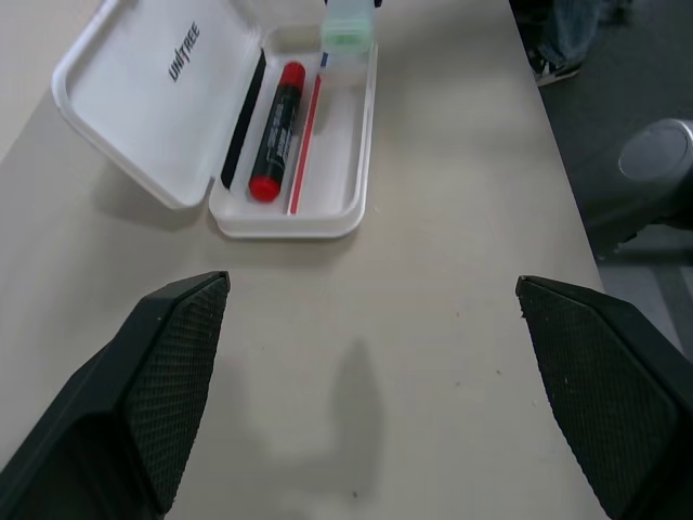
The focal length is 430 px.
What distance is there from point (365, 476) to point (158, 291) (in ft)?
0.402

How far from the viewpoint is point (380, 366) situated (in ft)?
0.626

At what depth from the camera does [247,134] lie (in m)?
0.264

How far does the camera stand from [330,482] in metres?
0.167

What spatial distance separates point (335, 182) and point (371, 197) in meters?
0.025

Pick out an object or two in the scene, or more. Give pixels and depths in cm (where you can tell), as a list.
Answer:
- red marker (276,130): 25.6 cm
- pencil case (174,98)

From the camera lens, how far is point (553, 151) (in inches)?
10.18

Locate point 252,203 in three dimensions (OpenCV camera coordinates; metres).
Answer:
(-0.054, -0.035, 0.249)

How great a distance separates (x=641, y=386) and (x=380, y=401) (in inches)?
5.13

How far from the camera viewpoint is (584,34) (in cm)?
104.3

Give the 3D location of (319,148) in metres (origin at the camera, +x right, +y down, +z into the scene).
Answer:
(-0.016, -0.072, 0.268)

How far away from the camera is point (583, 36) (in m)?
1.047

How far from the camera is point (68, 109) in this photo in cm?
15.1

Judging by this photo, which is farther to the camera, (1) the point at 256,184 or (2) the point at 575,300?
(1) the point at 256,184

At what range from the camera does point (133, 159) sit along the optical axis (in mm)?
177

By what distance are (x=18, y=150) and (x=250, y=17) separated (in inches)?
7.92

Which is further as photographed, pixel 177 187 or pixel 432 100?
pixel 432 100
